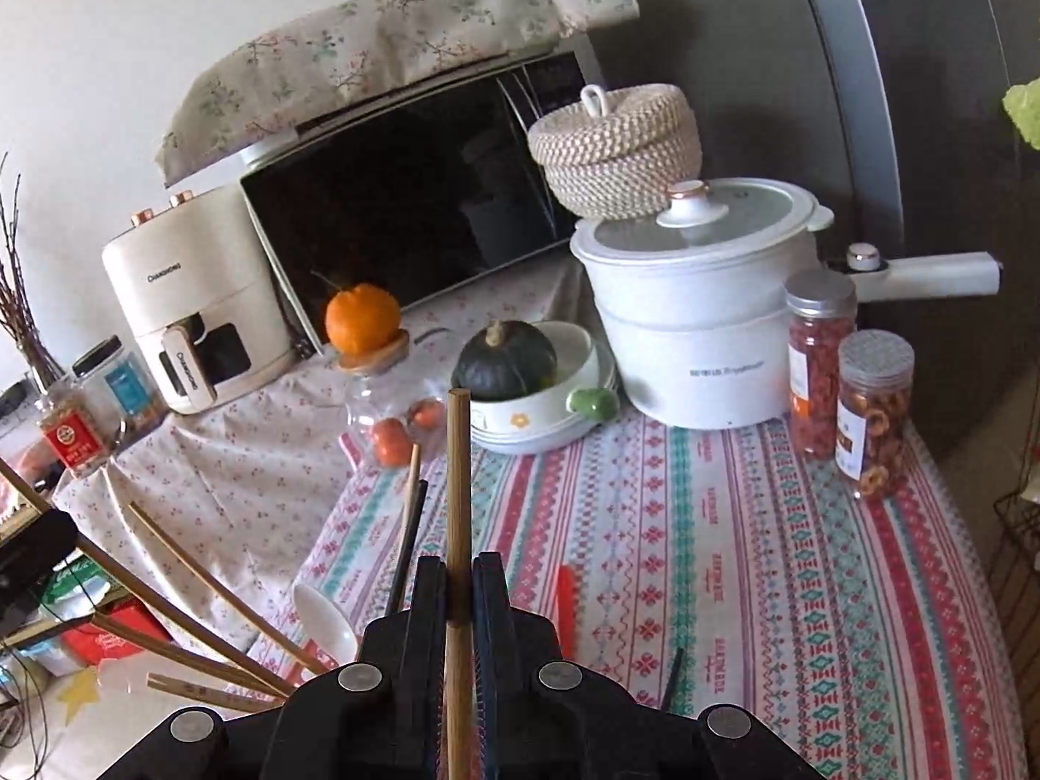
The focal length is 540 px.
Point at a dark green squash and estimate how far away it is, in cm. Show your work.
Position in the image: (507, 363)
Endpoints: (458, 361), (556, 361)
Size in the image = 556 - 458 = 98 px
Real size ≈ 9.9 cm
Distance = focal length * real size / size in the image = 540 * 9.9 / 98 = 54.6 cm
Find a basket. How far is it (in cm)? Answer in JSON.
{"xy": [612, 152], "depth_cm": 41.7}
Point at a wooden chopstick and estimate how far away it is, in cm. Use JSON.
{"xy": [459, 546], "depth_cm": 12.7}
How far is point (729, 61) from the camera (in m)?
0.526
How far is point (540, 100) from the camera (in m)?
0.585
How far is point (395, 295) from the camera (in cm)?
67.7
